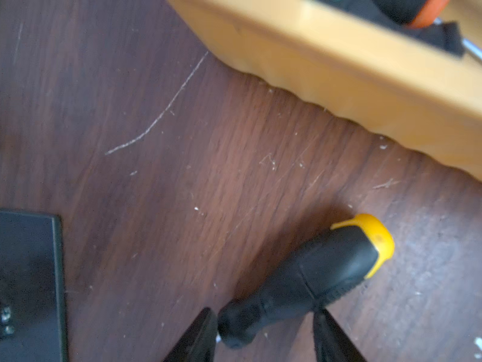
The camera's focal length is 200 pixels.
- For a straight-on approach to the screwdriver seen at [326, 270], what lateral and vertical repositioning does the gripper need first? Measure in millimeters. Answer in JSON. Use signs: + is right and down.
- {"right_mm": 26, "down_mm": -26}
